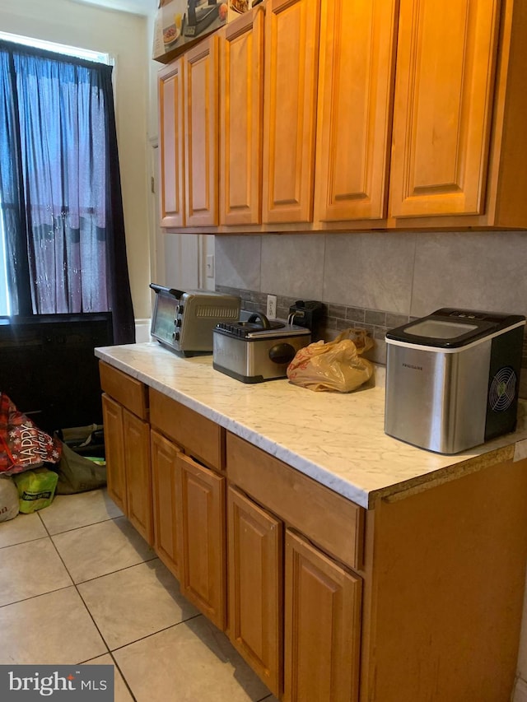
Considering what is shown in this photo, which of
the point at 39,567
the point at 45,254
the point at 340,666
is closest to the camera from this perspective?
the point at 340,666

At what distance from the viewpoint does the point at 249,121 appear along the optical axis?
1.86 metres

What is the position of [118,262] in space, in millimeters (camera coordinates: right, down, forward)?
(-962, -592, 3492)

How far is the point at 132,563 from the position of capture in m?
2.24

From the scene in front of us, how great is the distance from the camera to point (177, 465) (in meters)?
1.77

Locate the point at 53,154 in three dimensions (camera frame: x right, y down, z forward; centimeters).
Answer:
(-128, -120, 320)

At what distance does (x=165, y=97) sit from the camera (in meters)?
2.35

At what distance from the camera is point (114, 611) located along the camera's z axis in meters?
1.95

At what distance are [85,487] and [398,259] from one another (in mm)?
2071

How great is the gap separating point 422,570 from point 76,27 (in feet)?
11.6

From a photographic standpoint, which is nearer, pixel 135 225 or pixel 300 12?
pixel 300 12

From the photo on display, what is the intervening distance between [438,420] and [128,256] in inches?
115

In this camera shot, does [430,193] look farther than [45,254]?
No

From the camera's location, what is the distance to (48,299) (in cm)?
330

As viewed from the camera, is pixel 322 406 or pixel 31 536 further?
pixel 31 536

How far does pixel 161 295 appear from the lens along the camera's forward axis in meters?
2.38

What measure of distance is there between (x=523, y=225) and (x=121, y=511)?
7.12 ft

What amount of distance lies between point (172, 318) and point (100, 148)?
1.74 metres

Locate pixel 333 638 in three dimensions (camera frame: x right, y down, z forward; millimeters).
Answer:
(156, 644, 1176)

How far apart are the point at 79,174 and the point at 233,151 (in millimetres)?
1753

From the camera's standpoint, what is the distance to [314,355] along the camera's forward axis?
67.9 inches

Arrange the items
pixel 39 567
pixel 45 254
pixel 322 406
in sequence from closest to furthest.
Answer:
1. pixel 322 406
2. pixel 39 567
3. pixel 45 254

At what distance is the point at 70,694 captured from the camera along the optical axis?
1.60 m
